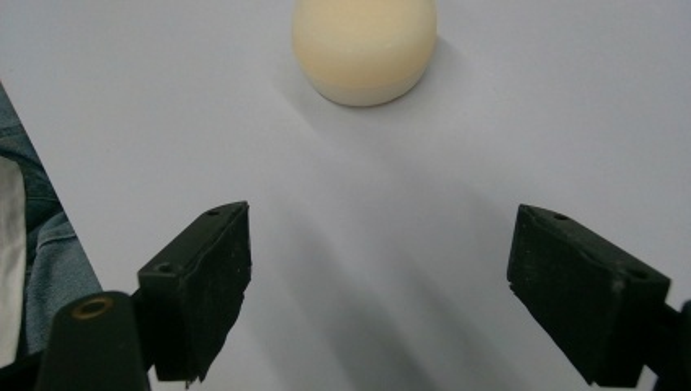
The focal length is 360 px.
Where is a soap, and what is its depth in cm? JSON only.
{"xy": [364, 39], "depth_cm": 14.3}
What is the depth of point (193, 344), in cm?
6.4
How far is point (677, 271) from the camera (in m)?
0.13
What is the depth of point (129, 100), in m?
0.18
